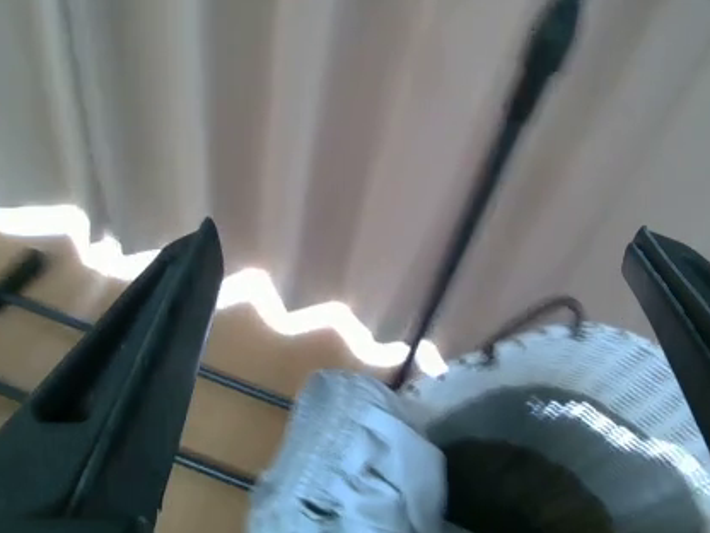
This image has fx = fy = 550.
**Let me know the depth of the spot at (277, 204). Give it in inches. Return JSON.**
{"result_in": 38}

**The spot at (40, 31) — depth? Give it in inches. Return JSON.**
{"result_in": 32}

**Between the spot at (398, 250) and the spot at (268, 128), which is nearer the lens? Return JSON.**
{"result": "spot at (268, 128)"}

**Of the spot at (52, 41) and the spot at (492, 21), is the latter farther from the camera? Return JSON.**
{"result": false}

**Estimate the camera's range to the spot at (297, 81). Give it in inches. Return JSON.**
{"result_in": 31}

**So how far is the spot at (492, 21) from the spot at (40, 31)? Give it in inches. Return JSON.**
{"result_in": 25}

